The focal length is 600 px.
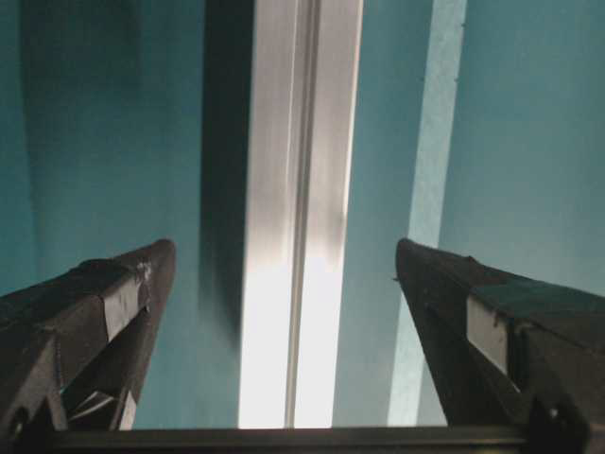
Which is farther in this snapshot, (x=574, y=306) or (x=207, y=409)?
(x=207, y=409)

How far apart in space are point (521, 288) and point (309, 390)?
117 mm

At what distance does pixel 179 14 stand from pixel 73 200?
79 millimetres

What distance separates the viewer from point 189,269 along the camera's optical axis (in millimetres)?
234

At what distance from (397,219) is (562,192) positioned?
63mm

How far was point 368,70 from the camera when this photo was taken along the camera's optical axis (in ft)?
0.72

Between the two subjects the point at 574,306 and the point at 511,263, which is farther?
the point at 511,263

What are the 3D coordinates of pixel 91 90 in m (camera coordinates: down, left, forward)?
(-0.048, 0.073, 0.219)

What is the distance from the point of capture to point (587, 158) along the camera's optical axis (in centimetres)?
22.3

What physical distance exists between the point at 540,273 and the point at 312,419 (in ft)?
0.34

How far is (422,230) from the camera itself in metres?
0.23

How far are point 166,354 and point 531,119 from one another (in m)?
0.17

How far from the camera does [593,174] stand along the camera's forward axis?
224 millimetres

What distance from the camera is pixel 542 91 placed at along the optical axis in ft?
0.72

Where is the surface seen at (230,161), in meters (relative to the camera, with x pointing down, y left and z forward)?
(-0.023, 0.022, 0.224)

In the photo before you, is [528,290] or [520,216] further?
[520,216]

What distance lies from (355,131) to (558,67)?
0.08m

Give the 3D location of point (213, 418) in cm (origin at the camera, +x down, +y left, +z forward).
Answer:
(8.2, 3.2, 25.0)

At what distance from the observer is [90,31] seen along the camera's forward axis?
0.706ft

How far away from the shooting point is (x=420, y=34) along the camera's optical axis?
216 millimetres

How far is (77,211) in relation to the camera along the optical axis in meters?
0.23
